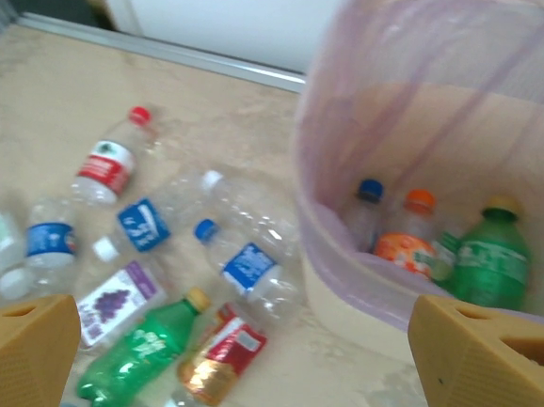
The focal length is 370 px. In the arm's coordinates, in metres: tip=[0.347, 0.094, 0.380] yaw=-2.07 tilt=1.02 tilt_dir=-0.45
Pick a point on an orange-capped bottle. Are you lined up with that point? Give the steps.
Orange-capped bottle: pixel (405, 242)
Spot straight below the gripper: (269, 385)
Gap right in the image ~ 0.140 m
Gap up in the image ~ 0.121 m
Image right, in the arm's axes = (cos(yaw), sin(yaw)) = (cos(-2.07), sin(-2.07)) = (-0.479, -0.878)
Image up, in the arm's axes = (-sin(yaw), cos(yaw)) = (0.878, -0.479)
Move = gap right * image right + gap up * image up = 0.140 * (-0.479, -0.878) + 0.121 * (0.878, -0.479) = (0.039, -0.181) m
Target = tip + move = (0.347, 0.094) + (0.039, -0.181) = (0.386, -0.087) m
Distance to move = sqrt(0.039**2 + (-0.181)**2) = 0.185 m
Lined up (within 0.02 m)? 0.185 >= 0.02, so no
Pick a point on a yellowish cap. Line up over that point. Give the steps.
Yellowish cap: pixel (198, 298)
Spot straight below the gripper: (269, 385)
Gap right in the image ~ -0.078 m
Gap up in the image ~ 0.084 m
Image right, in the arm's axes = (cos(yaw), sin(yaw)) = (cos(-2.07), sin(-2.07)) = (-0.479, -0.878)
Image up, in the arm's axes = (-sin(yaw), cos(yaw)) = (0.878, -0.479)
Move = gap right * image right + gap up * image up = -0.078 * (-0.479, -0.878) + 0.084 * (0.878, -0.479) = (0.111, 0.028) m
Target = tip + move = (0.347, 0.094) + (0.111, 0.028) = (0.458, 0.122) m
Distance to move = sqrt(0.111**2 + 0.028**2) = 0.114 m
Lined up already (within 0.02 m)? 0.114 >= 0.02, so no
